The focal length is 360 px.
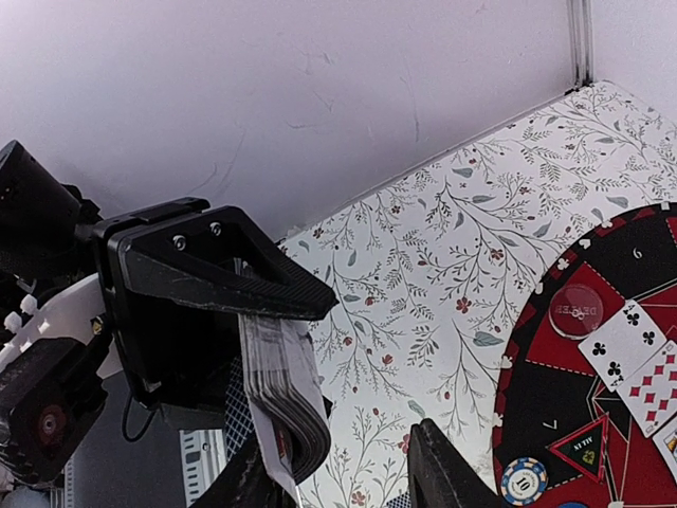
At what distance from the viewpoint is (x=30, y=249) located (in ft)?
0.458

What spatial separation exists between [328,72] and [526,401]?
0.469 m

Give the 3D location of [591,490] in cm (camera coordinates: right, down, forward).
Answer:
(22.5, 21.3, 21.8)

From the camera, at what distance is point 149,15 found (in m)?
0.338

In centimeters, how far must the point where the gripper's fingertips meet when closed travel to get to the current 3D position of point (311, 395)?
1.6

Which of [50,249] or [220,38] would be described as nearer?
[50,249]

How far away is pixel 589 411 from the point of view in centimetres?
26.1

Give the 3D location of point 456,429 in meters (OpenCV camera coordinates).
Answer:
(0.115, 0.174, 0.314)

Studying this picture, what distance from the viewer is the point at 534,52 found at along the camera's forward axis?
1.593ft

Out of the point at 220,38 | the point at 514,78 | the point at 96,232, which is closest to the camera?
the point at 96,232

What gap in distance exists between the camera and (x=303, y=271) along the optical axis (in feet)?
0.452

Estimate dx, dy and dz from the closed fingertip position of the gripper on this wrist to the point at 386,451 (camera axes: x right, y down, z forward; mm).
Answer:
(46, 151, 236)

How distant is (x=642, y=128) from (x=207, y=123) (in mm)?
650

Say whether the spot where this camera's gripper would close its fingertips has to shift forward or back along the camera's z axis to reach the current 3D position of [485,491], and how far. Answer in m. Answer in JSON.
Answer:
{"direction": "back", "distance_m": 0.038}

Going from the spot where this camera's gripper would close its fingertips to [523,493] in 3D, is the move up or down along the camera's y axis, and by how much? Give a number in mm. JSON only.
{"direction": "down", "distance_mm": 156}

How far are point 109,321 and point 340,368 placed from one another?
0.995 ft

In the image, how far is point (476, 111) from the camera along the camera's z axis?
0.553 metres

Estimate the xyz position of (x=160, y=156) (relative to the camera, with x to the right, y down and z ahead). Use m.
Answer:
(-0.266, -0.143, 0.477)

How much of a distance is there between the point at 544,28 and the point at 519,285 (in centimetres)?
44.3

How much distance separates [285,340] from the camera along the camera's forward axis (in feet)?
0.373

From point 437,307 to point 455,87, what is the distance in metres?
0.352

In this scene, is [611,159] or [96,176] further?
[96,176]

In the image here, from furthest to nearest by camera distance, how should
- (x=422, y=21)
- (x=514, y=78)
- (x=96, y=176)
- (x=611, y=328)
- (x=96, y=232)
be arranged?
(x=514, y=78), (x=96, y=176), (x=422, y=21), (x=611, y=328), (x=96, y=232)

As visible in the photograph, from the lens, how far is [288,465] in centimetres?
8.6

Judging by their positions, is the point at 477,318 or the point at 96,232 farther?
the point at 477,318

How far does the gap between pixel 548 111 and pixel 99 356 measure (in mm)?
631

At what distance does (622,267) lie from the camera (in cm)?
31.6
